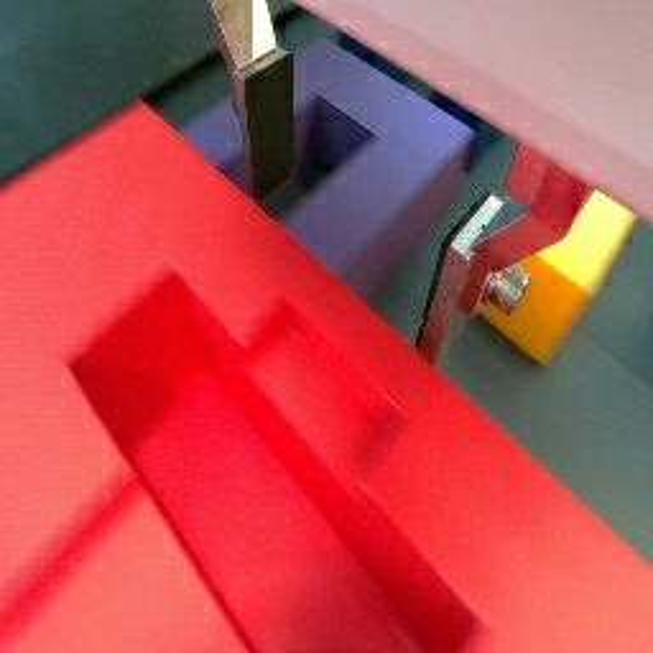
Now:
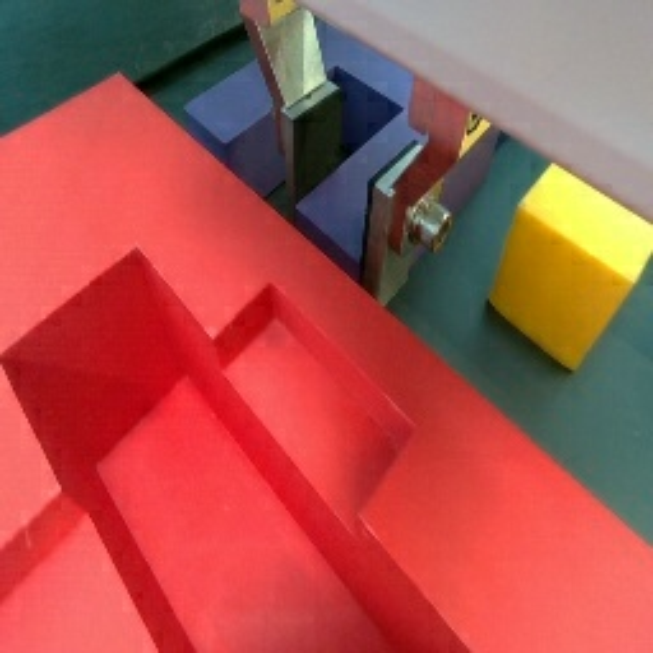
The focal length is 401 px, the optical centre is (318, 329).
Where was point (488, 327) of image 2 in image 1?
[470, 326]
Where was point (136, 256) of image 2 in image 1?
[173, 275]
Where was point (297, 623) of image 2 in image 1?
[306, 575]
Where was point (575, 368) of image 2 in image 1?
[545, 363]
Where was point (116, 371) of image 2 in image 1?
[151, 367]
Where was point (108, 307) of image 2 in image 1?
[148, 315]
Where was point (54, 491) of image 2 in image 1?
[122, 466]
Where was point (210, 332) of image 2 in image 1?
[236, 338]
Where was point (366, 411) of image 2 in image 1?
[363, 403]
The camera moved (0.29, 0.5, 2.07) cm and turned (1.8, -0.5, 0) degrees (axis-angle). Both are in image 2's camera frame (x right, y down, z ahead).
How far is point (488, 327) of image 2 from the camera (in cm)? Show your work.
In image 1: (470, 326)
Lens distortion: small
Without the rotation = (470, 326) rotated by (-1.8, 0.5, 0) degrees = (474, 339)
Shift in x = 474 - 488 = -14 px
Pixels from centre = 474 - 318 = 156 px
Depth = (focal length * move right - pixels from centre * move ahead) / shift = (401 * 0.29 - 156 * 2.07) / (-14) = (116.29 - 322.92) / (-14) = -206.63 / (-14) = 14.8 cm
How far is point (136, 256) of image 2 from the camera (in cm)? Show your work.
In image 1: (173, 275)
Lens distortion: small, but non-square pixels can throw off triangulation
Estimated depth: about 10.1 cm
